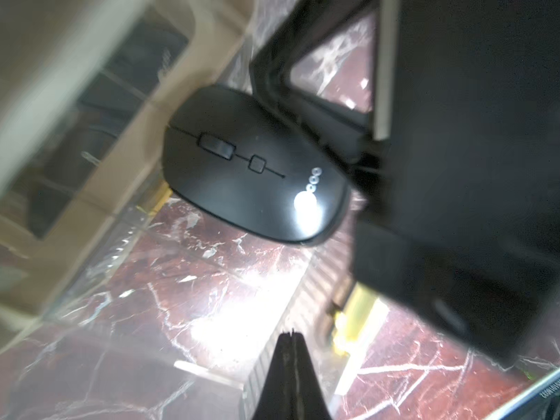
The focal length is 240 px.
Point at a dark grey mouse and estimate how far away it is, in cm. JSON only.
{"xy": [244, 167], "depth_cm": 10.4}
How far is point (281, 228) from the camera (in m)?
0.109
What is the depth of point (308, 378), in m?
0.069
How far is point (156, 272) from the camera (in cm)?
20.6
